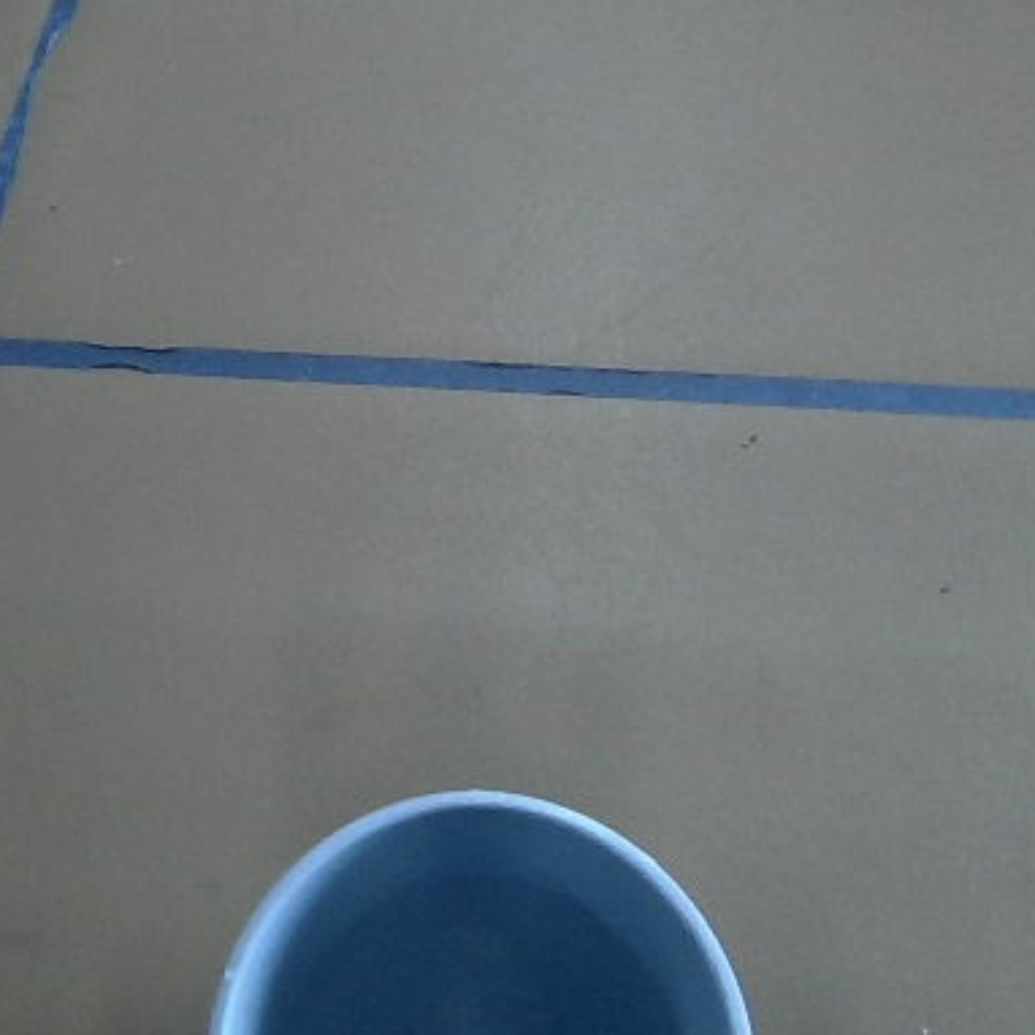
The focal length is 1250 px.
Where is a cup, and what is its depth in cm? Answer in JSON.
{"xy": [483, 1022], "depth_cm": 26.5}
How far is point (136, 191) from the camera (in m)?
0.41
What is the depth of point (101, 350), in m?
0.38
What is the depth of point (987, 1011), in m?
0.28
